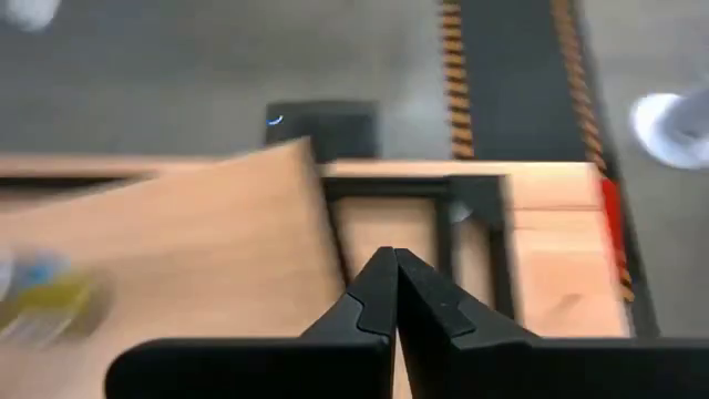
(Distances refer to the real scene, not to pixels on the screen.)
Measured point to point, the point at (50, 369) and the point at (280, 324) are 216 mm apart.
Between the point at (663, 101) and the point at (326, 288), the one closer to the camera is the point at (326, 288).
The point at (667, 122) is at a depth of 1150 mm.
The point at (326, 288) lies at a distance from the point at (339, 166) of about 131 mm.
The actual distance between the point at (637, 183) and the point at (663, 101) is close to 406 mm.
